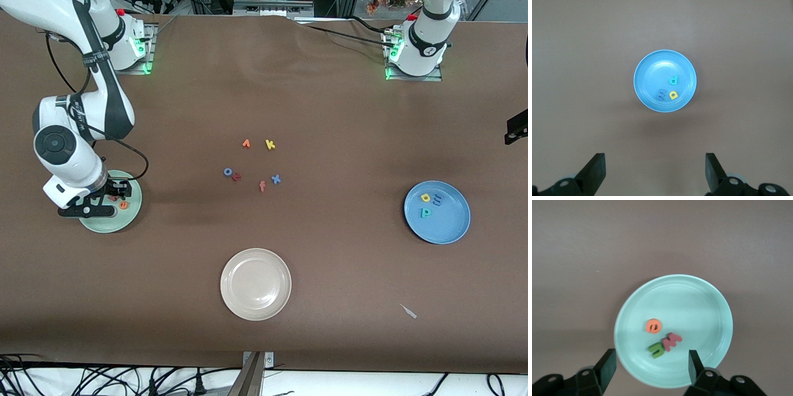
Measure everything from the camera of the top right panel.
- The blue plate seen at (656, 68) — depth (inches)? Round it.
= 22
